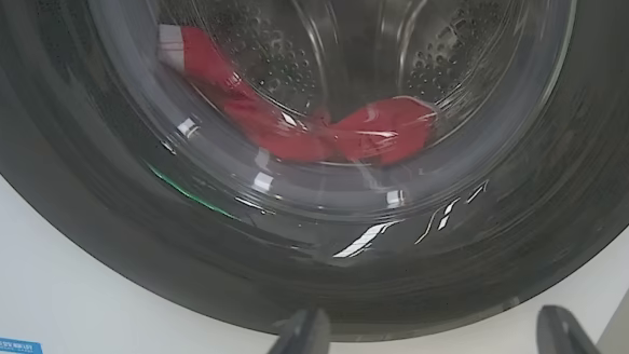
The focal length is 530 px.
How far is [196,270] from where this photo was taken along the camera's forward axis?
0.42 metres

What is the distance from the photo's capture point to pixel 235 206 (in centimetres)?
42.9

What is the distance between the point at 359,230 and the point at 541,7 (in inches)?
8.18

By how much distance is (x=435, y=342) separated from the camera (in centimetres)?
45.9

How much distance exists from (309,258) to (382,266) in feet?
0.19

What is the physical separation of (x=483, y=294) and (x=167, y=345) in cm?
28.6

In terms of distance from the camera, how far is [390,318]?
0.41 m

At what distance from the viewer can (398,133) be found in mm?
441

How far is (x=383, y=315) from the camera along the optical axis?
1.358 ft

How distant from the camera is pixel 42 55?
370 mm

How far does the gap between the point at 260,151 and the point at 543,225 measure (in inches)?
9.02

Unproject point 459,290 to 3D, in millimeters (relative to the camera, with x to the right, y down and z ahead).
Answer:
(112, 88, 395)

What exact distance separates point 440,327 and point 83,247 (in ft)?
0.88

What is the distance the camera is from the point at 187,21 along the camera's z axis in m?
0.41

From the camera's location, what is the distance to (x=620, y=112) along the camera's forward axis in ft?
1.09

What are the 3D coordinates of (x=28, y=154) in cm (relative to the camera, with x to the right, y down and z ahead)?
(-17.6, -1.1, 37.8)

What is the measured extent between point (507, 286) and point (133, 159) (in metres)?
0.29

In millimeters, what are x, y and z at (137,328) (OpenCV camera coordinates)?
(-151, 132, 479)
